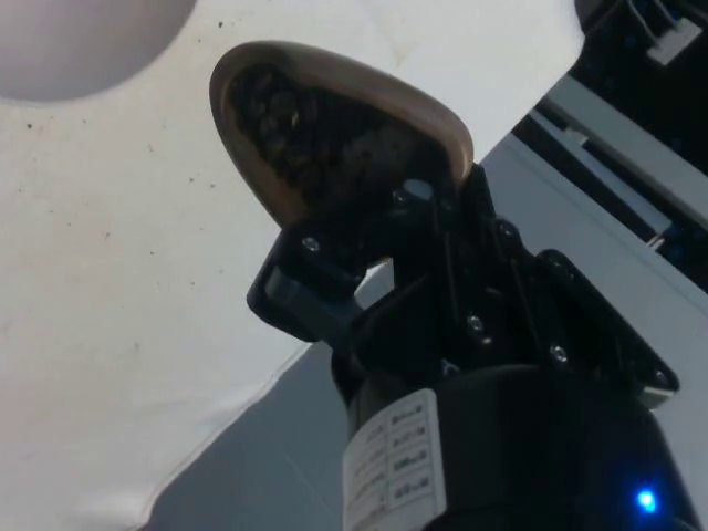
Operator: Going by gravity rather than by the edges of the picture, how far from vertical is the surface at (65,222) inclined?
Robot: 90 degrees
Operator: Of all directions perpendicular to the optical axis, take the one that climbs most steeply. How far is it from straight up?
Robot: 23 degrees
